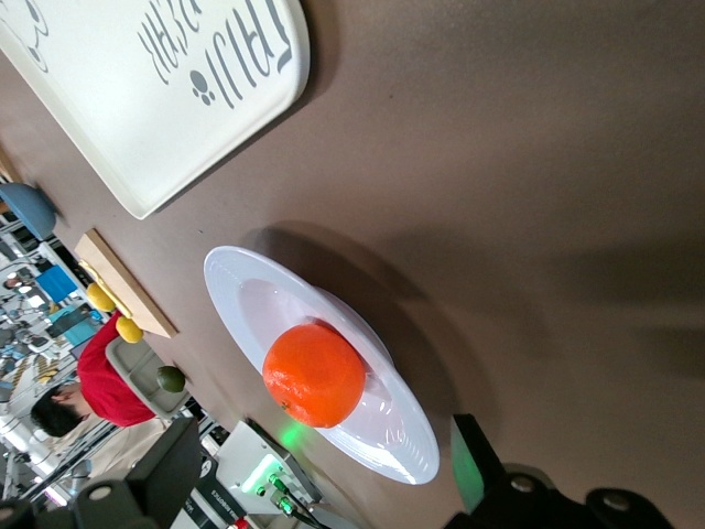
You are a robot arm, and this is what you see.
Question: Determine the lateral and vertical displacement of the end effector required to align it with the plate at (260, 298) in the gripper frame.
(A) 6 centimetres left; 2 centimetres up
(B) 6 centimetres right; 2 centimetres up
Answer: A

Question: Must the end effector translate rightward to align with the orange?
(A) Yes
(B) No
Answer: B

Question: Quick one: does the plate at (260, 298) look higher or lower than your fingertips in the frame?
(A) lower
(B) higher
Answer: B

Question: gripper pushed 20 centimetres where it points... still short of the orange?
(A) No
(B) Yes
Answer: A

